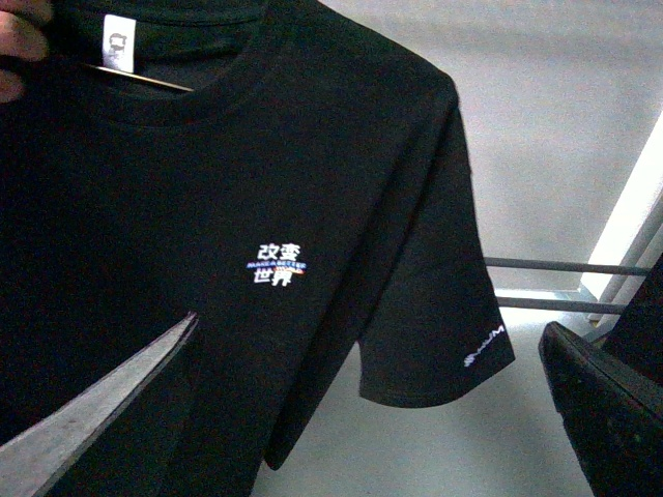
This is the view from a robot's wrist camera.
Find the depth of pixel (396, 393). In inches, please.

Approximately 13.5 inches.

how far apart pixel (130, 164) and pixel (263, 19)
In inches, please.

About 4.5 inches.

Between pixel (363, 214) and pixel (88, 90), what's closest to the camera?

Pixel (88, 90) is nearer.

